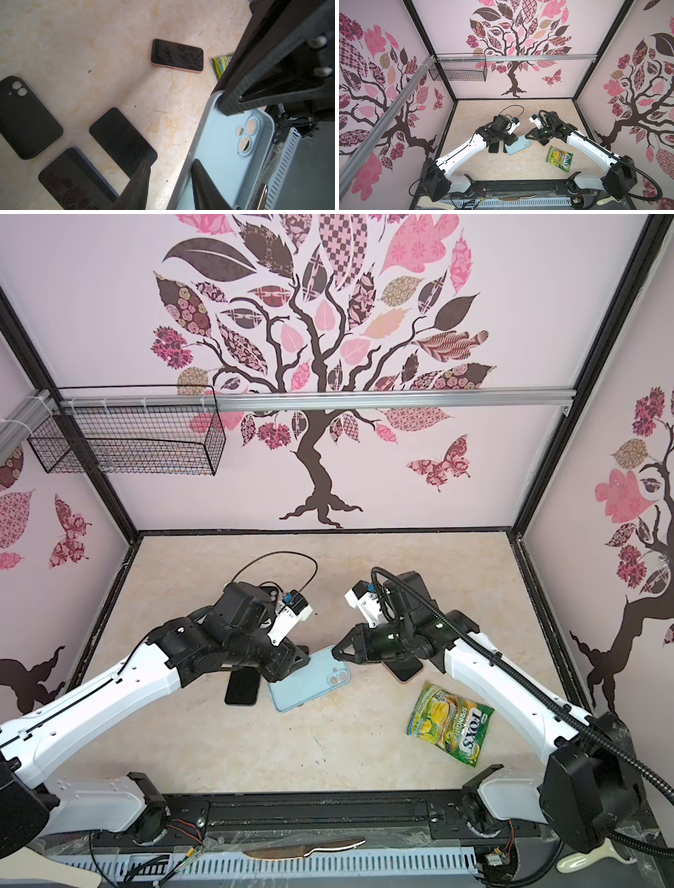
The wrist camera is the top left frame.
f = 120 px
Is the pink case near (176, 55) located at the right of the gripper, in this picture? Yes.
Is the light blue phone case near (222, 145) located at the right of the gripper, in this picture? Yes.
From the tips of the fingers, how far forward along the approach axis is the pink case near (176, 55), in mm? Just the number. 272
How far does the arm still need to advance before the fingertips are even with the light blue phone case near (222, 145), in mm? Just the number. 16
